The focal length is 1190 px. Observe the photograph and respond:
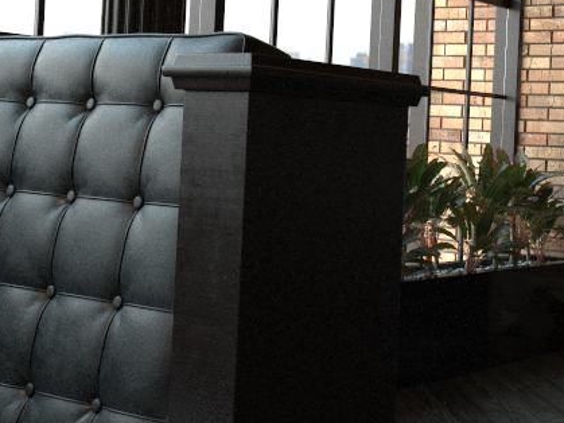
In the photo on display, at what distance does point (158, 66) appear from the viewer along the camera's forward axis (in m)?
2.15

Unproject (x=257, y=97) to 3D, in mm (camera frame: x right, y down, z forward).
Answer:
(-37, -176, 1849)

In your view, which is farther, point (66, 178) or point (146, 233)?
point (66, 178)

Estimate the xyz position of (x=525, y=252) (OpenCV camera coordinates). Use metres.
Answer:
(1.37, 0.23, 6.65)

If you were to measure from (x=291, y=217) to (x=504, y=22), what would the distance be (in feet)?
16.4

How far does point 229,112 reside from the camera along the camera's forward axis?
186cm

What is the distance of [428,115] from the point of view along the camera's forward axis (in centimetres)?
609

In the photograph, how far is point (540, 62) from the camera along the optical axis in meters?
6.56

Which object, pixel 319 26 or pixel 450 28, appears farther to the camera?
pixel 450 28

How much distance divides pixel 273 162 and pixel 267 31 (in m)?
3.31

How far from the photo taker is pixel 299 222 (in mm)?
1948

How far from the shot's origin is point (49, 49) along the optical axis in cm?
236

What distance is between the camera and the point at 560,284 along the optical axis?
6114 mm

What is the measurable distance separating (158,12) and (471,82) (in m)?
3.82

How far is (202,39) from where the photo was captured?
2109mm

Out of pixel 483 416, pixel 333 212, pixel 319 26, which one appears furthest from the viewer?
pixel 319 26

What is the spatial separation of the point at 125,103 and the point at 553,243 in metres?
4.72

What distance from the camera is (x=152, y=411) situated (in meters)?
2.00

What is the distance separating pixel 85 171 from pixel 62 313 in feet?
0.83

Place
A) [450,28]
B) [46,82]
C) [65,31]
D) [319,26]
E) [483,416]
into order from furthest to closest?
[450,28]
[319,26]
[483,416]
[65,31]
[46,82]

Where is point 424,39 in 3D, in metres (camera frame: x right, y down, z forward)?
(0.73, -0.88, 6.04)

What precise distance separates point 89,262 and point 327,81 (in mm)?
548

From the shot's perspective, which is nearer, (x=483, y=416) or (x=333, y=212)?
(x=333, y=212)
